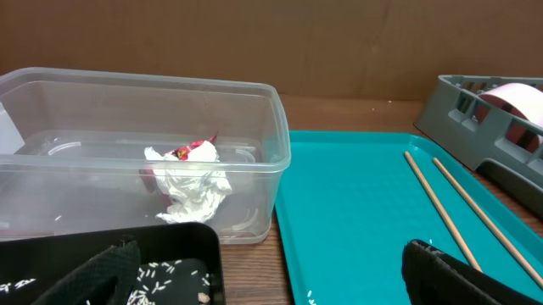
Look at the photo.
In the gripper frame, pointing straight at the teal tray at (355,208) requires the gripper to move down.
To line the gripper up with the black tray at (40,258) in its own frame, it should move 190 millimeters to the left and 104 millimeters down.
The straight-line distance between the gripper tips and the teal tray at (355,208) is 269 millimeters.
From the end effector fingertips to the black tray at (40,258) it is 235 millimeters.
